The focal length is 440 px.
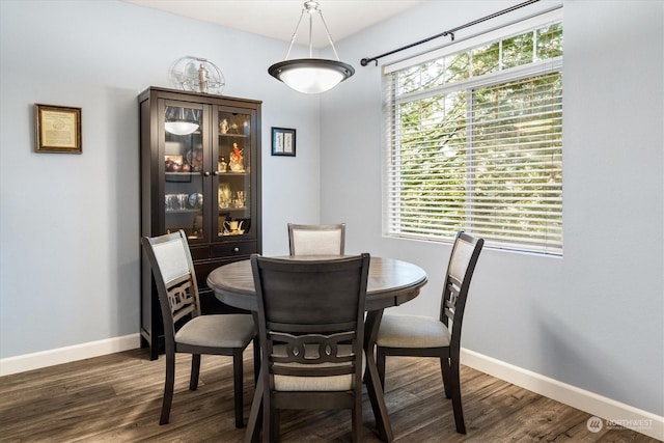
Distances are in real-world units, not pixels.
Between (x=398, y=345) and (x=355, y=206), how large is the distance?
196cm

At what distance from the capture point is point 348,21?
3.62m

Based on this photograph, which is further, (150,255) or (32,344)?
(32,344)

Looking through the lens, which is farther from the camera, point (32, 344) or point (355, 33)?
point (355, 33)

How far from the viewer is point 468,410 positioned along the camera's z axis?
94.5 inches

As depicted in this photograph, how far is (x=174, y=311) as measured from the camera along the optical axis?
96.1 inches

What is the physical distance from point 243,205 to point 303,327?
203 centimetres

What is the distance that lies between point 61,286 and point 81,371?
601 mm

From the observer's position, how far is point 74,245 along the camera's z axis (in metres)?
3.12

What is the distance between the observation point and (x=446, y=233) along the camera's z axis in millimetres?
3246

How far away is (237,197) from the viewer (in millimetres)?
3549

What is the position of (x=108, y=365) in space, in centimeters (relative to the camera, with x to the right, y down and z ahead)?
(-153, 99, 304)

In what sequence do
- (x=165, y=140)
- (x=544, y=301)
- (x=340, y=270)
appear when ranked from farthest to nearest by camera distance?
(x=165, y=140), (x=544, y=301), (x=340, y=270)

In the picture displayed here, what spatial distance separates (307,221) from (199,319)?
6.56 ft

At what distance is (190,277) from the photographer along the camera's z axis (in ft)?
8.59

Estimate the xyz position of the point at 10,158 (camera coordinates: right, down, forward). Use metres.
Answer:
(-2.07, -0.41, 2.86)

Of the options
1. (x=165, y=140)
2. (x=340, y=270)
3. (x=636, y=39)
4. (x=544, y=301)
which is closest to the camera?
(x=340, y=270)

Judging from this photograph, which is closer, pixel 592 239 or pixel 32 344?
pixel 592 239

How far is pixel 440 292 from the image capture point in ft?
10.5

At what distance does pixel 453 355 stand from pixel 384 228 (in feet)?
5.54

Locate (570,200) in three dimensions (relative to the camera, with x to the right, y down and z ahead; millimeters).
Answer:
(1302, -113, 2430)

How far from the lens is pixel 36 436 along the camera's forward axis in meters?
2.15

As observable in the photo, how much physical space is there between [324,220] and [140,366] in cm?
208
